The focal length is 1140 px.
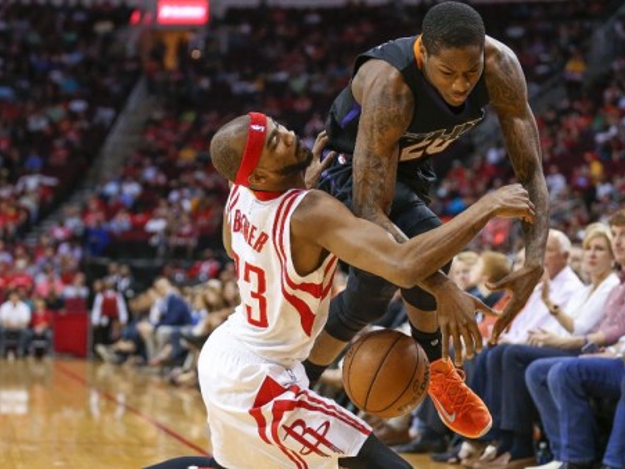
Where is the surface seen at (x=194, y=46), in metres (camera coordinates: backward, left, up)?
(-33.23, 3.42, 5.45)

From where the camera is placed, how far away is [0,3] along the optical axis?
3408cm

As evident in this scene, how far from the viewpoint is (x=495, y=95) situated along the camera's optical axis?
4.83 metres

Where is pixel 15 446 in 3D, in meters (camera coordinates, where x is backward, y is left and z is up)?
(-8.48, 2.18, -1.56)

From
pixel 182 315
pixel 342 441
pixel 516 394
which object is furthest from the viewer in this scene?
pixel 182 315

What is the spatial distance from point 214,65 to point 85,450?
24.9m

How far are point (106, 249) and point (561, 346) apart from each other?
16434mm

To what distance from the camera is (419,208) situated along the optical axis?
505 cm

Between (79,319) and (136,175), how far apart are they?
761 centimetres

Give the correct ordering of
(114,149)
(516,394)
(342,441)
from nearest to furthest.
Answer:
1. (342,441)
2. (516,394)
3. (114,149)

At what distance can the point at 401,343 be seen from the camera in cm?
459

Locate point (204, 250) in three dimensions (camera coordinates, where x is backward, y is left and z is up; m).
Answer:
(-22.35, 2.11, -0.31)

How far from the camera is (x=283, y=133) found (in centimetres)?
437

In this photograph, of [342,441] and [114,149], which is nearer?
[342,441]

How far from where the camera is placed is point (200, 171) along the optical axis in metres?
27.6

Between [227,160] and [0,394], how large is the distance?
920 centimetres

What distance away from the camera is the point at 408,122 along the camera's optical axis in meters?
4.58

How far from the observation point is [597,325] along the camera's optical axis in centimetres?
754

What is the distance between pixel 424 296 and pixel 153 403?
7677mm

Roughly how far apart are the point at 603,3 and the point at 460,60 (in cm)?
2674

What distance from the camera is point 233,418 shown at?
433 cm

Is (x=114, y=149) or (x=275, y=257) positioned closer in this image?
(x=275, y=257)

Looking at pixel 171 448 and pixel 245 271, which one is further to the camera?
pixel 171 448
